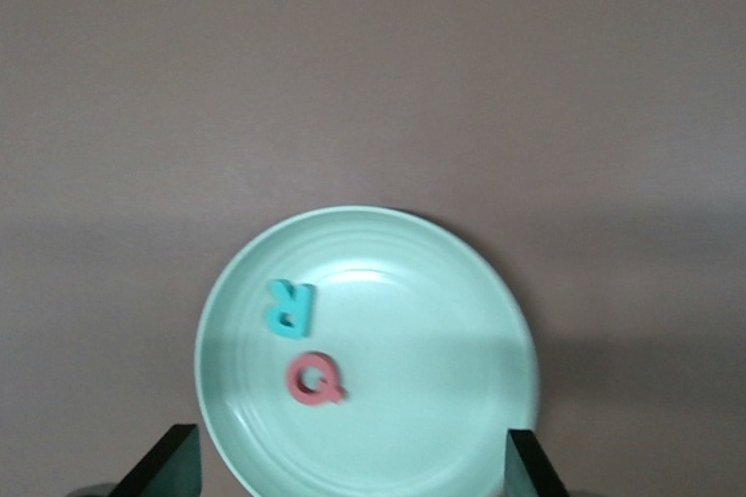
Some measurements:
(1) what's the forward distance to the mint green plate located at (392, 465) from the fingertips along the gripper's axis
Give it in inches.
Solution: Approximately 5.7 inches.
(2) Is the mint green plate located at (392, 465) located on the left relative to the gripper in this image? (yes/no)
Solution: No.
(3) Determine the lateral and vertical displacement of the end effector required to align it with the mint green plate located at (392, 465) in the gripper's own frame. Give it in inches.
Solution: 0.5 inches to the right; 3.1 inches down.
